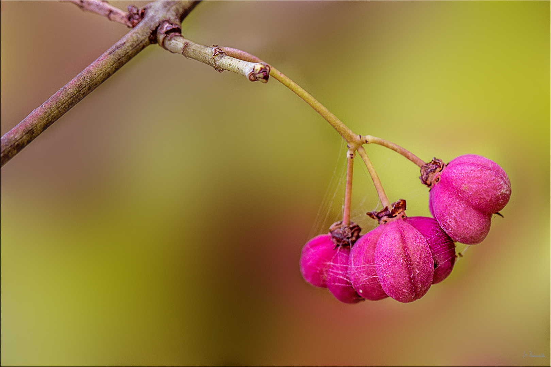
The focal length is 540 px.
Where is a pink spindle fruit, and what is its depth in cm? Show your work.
Pixel: (392, 259)
Edges: (391, 296), (393, 203)
Span in pixels = √((393 − 391)² + (296 − 203)²) = 93 px
True span ≈ 1.3 cm
Depth = focal length × true span / span in pixels = 540 × 1.3 / 93 = 7.5 cm
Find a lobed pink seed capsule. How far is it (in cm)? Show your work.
Pixel: (465, 195)
Edges: (456, 157), (478, 242)
Span in pixels = √((478 − 456)² + (242 − 157)²) = 88 px
True span ≈ 1.2 cm
Depth = focal length × true span / span in pixels = 540 × 1.2 / 88 = 7.4 cm
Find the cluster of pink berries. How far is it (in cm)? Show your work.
Pixel: (412, 237)
Edges: (314, 285), (508, 177)
Span in pixels = √((508 − 314)² + (285 − 177)²) = 222 px
True span ≈ 3.1 cm
Depth = focal length × true span / span in pixels = 540 × 3.1 / 222 = 7.5 cm
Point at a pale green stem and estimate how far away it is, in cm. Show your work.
Pixel: (317, 107)
Edges: (271, 67), (360, 143)
Span in pixels = √((360 − 271)² + (143 − 67)²) = 117 px
True span ≈ 1.6 cm
Depth = focal length × true span / span in pixels = 540 × 1.6 / 117 = 7.4 cm
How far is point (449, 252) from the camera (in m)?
0.08
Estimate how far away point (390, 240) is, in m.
0.07
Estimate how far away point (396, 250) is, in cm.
7.3
